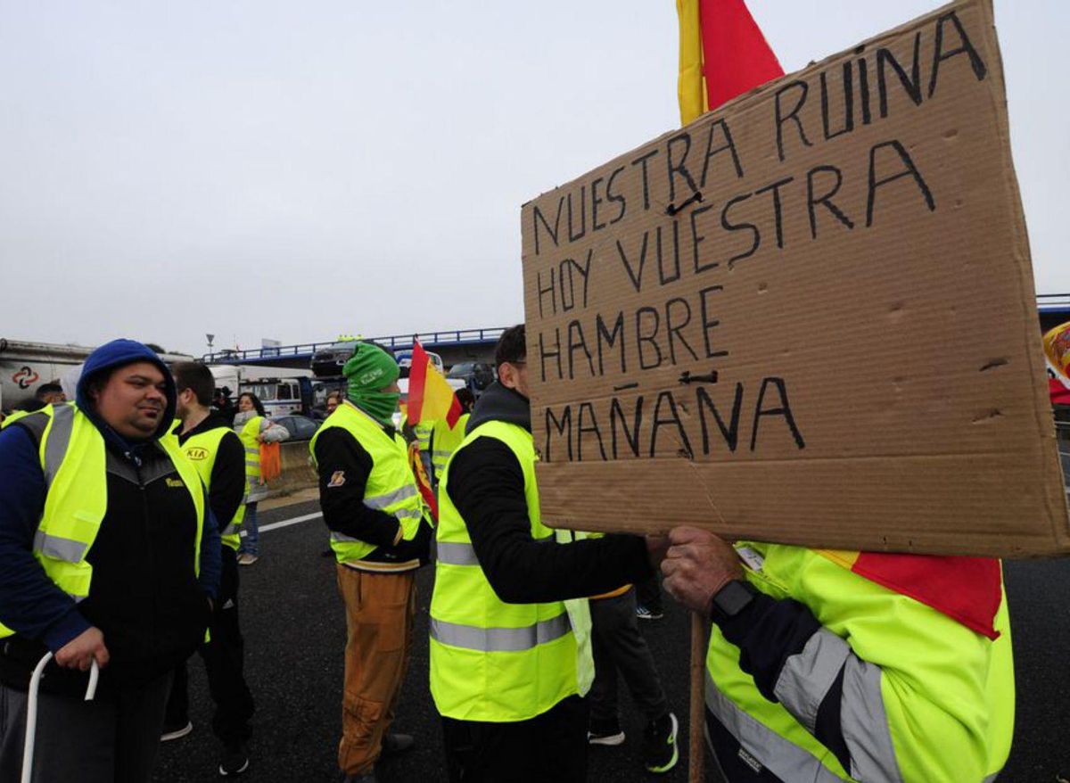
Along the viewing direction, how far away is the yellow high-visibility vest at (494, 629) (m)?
Somewhere near 1.761 m.
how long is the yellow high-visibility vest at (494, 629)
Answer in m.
Approximately 0.791 m.
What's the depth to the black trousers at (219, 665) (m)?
2.666 m, roughly.
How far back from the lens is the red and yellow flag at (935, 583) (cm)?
Maybe 108.6 cm.
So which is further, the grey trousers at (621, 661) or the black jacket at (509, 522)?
The grey trousers is more distant.
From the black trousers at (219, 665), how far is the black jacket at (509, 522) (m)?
Around 1.817 m, point to point.
